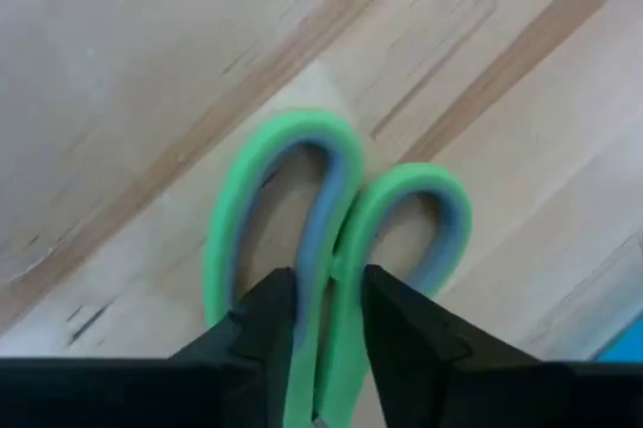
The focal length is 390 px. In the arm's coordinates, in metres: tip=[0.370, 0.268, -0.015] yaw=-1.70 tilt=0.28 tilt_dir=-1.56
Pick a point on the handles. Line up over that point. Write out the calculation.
Handles: at (324, 257)
Going straight down, the gripper lands at: (333, 284)
Error right in the image ~ -0.007 m
Error up in the image ~ 0.014 m
Image right, in the arm's axes = (cos(yaw), sin(yaw)) = (cos(-1.70), sin(-1.70)) = (-0.129, -0.992)
Image up, in the arm's axes = (-sin(yaw), cos(yaw)) = (0.992, -0.129)
Move = error right * image right + error up * image up = -0.007 * (-0.129, -0.992) + 0.014 * (0.992, -0.129) = (0.015, 0.005) m
New position = tip + move = (0.370, 0.268) + (0.015, 0.005) = (0.385, 0.273) m
Distance to move = sqrt(0.015**2 + 0.005**2) = 0.016 m
Lined up to begin with (within 0.02 m)? 0.016 < 0.02, so yes
